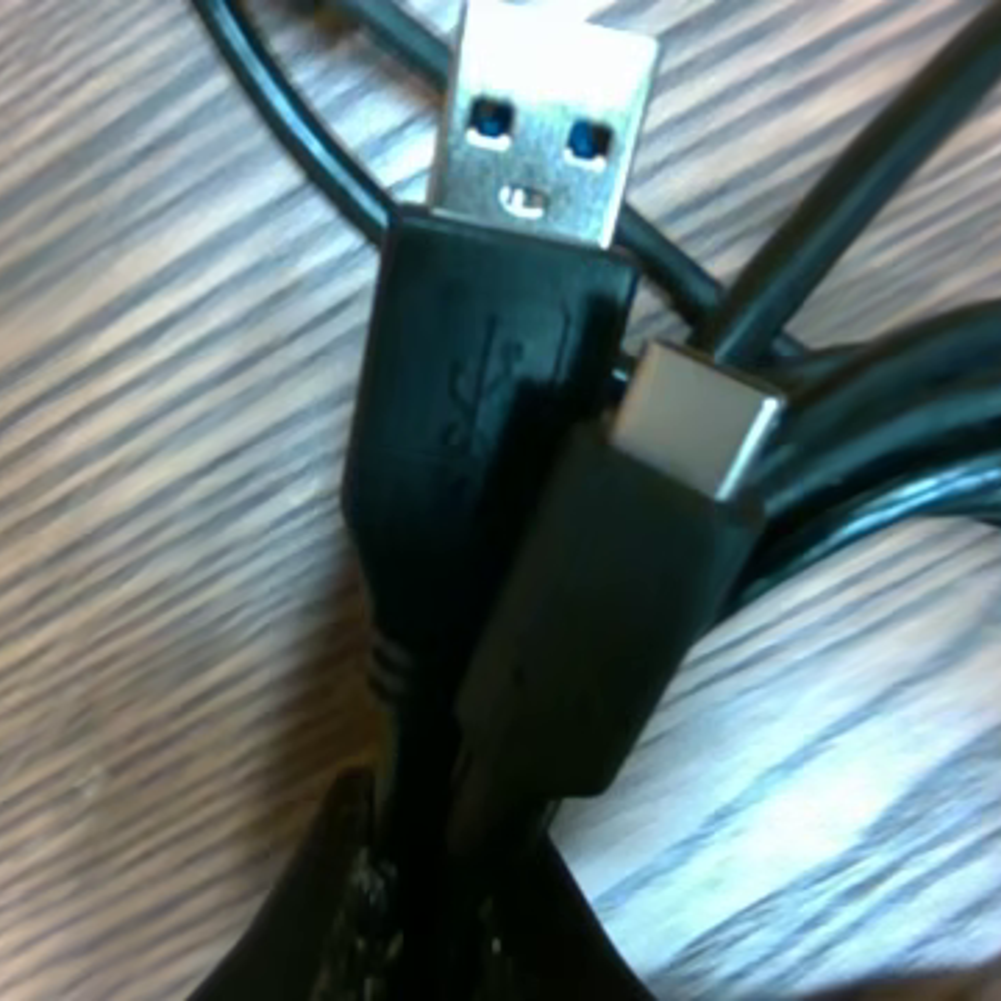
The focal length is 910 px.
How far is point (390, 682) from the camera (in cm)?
7.6
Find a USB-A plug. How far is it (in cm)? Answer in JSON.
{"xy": [532, 126], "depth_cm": 6.4}
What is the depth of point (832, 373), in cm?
8.5
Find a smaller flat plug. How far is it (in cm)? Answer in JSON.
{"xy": [685, 418], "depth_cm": 6.0}
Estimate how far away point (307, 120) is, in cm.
9.4
